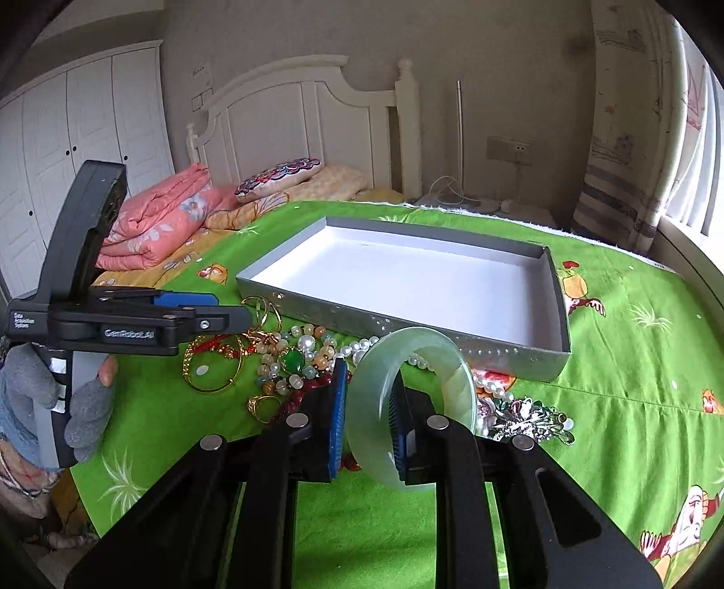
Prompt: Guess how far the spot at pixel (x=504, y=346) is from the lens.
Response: The spot at pixel (x=504, y=346) sits about 0.158 m away.

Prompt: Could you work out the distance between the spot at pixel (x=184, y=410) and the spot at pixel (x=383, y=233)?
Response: Around 0.292 m.

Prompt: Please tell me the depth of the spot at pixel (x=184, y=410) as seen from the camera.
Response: 0.169 m from the camera.

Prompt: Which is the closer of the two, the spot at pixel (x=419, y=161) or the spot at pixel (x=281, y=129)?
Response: Closer: the spot at pixel (x=419, y=161)

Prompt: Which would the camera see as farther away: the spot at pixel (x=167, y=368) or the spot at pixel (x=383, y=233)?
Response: My answer is the spot at pixel (x=383, y=233).

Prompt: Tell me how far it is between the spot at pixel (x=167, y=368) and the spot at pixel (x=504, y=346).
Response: Close to 0.274 m.

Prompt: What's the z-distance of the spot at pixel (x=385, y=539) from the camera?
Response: Somewhere near 0.100 m.

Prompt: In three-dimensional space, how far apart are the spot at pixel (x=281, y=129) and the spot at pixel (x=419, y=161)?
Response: roughly 0.697 m

